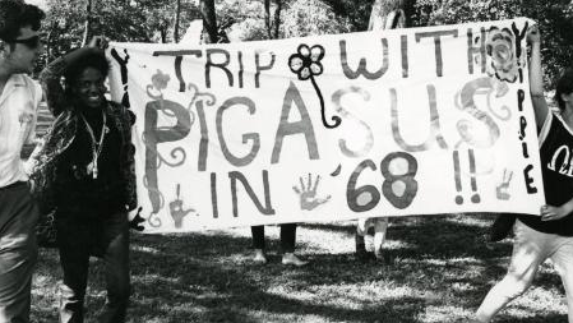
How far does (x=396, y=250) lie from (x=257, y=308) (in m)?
2.54

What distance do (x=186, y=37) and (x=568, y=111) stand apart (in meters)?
3.14

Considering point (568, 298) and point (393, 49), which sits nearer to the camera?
point (568, 298)

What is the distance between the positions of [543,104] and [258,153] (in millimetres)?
1968

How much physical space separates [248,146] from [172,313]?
145 cm

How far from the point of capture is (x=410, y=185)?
222 inches

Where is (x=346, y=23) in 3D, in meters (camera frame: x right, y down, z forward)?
(2.70, -6.19, 36.03)

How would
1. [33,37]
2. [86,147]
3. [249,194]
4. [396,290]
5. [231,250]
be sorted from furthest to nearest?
1. [231,250]
2. [396,290]
3. [249,194]
4. [86,147]
5. [33,37]

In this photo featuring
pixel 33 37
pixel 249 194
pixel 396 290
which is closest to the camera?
pixel 33 37

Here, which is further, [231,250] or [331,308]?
[231,250]

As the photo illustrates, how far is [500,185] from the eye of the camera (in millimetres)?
5410

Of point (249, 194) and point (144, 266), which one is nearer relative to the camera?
point (249, 194)

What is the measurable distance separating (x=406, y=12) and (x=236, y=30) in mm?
49385

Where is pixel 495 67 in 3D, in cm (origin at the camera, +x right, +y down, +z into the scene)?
(147, -67, 557)

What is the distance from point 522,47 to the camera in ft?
17.9

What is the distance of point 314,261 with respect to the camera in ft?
25.7

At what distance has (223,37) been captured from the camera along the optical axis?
7.77m

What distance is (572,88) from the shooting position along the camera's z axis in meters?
4.75

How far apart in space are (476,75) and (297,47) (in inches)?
50.8

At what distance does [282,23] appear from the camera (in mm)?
46437

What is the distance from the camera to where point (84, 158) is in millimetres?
4503

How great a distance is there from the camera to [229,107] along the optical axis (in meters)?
5.68

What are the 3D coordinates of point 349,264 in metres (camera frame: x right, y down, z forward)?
(0.60, 1.00, 7.67)
